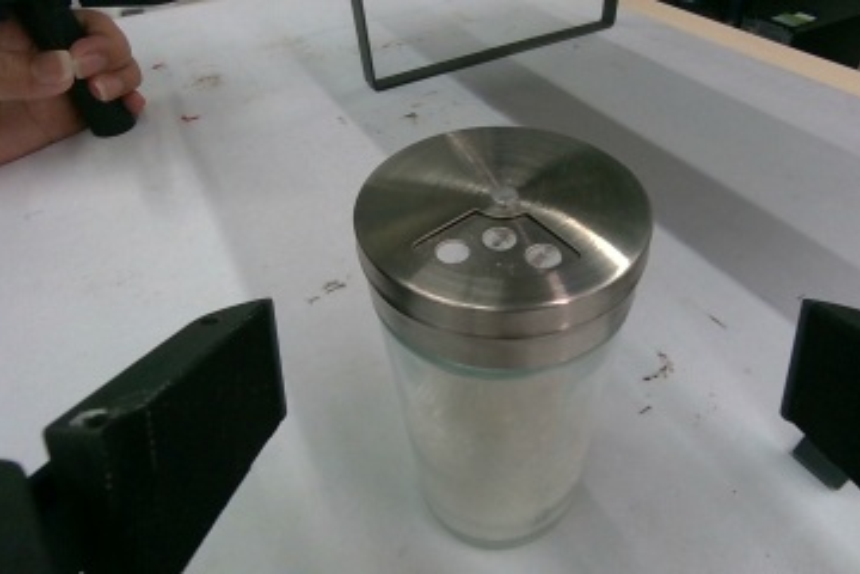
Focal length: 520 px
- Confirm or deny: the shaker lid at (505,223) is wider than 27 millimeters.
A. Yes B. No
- A
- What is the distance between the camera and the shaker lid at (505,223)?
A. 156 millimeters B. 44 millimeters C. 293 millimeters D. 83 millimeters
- D
